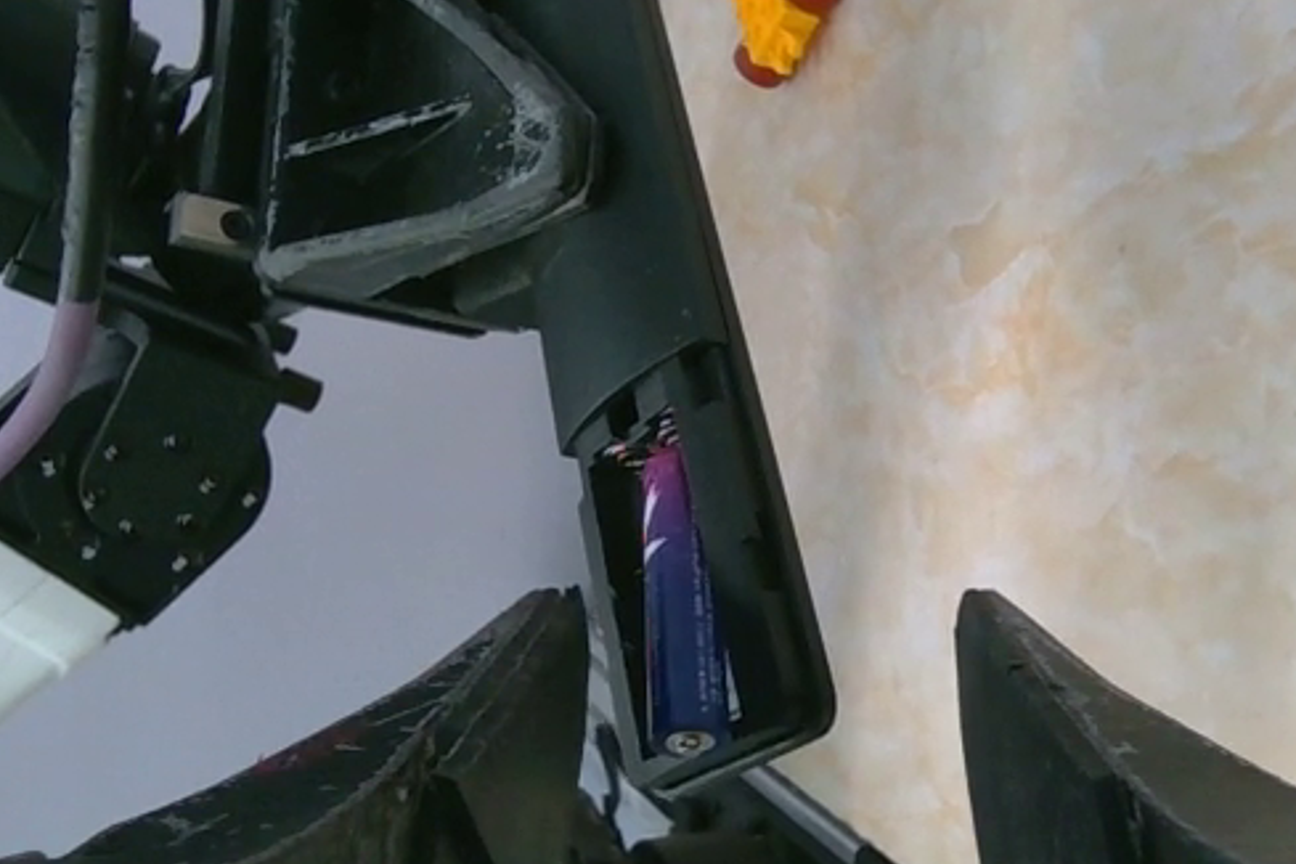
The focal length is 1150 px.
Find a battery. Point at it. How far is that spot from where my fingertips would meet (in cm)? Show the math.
Where the fingertips would meet: pixel (764, 614), depth ≈ 14.9 cm
Battery: pixel (690, 711), depth ≈ 14.9 cm
Ahead = object depth − fingertip depth = 14.9 − 14.9 = 0.0 cm
Right of the fingertips ≈ -1.0 cm
Down from the fingertips ≈ 1.3 cm
Distance = √(ahead² + right² + down²) = √(0.0² + (-1.0)² + 1.3²) = 1.6 cm
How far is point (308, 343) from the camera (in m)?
0.671
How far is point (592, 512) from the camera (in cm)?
17.3
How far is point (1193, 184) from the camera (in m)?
0.345
